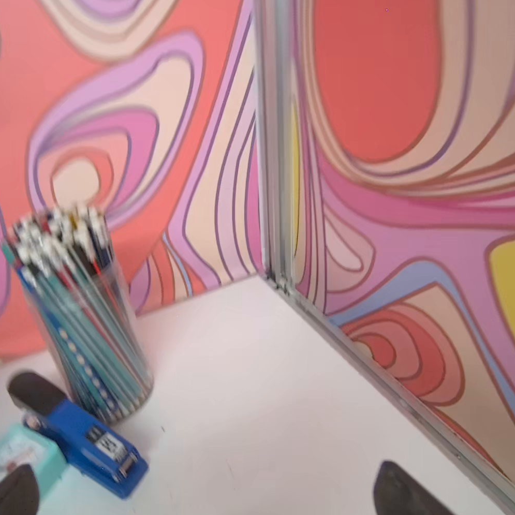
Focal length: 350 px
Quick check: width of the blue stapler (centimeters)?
4.0 centimeters.
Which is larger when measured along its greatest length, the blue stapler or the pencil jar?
The pencil jar.
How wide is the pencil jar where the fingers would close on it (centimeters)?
7.7 centimeters.
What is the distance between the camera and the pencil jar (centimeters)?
25.8 centimeters.
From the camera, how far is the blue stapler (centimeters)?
27.7 centimeters.
